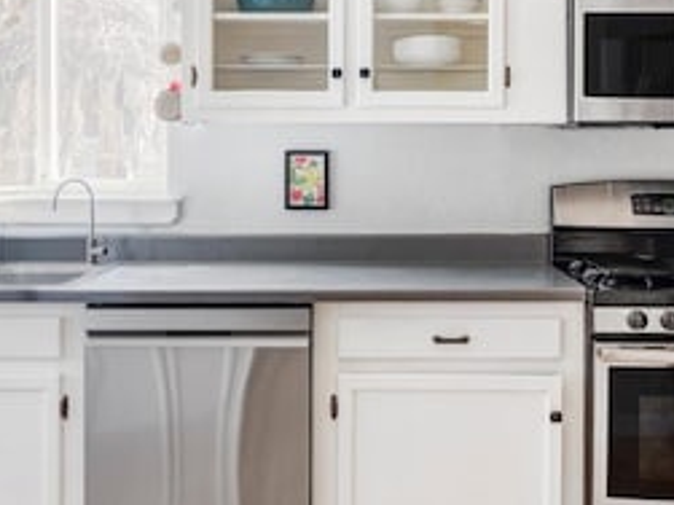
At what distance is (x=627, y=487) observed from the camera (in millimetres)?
2831

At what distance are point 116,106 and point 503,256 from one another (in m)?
1.36

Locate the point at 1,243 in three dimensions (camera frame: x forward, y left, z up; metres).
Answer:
(3.42, 1.07, 0.04)

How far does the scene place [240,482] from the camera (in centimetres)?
286

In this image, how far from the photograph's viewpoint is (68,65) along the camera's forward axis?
137 inches

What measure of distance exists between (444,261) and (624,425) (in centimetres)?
83

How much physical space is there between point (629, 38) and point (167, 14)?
1.47 meters

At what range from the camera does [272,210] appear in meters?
3.44

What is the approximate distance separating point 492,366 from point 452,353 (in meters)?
0.11

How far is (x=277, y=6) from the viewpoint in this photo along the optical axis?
3.08m

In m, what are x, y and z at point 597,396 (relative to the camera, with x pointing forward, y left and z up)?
(2.81, -0.69, -0.38)

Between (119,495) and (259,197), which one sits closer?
(119,495)

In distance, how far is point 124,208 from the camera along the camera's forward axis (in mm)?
3416

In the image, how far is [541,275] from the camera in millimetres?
3121

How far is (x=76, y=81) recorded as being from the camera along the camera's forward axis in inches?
137

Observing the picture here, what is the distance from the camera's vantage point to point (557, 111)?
3.05 m

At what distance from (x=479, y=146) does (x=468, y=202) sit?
19 centimetres

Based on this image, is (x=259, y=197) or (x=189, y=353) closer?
(x=189, y=353)

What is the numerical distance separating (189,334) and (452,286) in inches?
28.1

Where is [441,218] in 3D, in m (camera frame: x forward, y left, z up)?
(3.42, -0.34, 0.11)

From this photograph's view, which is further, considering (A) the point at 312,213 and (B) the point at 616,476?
(A) the point at 312,213
